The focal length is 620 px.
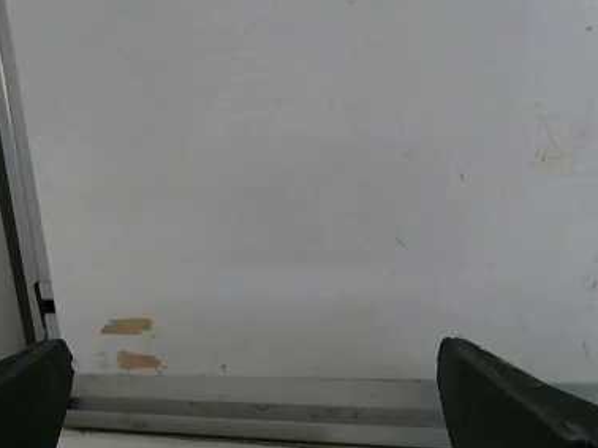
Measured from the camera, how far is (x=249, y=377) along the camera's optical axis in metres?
0.292

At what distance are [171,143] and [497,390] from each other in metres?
0.215

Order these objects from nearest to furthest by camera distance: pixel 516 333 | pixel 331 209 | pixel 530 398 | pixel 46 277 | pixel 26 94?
pixel 530 398, pixel 516 333, pixel 331 209, pixel 26 94, pixel 46 277

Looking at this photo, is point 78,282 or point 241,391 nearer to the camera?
point 241,391

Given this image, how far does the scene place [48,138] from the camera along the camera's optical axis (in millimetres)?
314

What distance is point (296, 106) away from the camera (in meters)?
0.269

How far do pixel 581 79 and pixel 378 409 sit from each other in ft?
0.509

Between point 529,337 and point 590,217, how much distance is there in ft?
0.169

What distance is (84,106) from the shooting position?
30.5 centimetres

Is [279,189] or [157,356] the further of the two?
[157,356]

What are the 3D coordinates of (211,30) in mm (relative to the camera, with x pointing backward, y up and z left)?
(-278, 84, 39)

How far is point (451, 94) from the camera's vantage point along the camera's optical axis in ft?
0.811

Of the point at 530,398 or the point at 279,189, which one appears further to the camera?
the point at 279,189

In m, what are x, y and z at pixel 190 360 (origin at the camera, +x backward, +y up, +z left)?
(-0.300, -0.067, 0.054)

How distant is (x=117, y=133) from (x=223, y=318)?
103 mm

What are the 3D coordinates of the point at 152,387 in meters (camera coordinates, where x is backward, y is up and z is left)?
(-0.311, -0.084, 0.076)

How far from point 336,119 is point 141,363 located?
15.7cm

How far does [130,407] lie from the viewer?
32.0cm

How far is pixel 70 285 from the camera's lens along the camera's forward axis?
0.320 m

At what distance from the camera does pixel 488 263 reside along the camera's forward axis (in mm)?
249

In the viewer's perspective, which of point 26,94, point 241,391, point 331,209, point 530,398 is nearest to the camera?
point 530,398

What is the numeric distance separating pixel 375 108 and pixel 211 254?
0.100 m

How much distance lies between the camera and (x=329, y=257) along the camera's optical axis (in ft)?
0.887
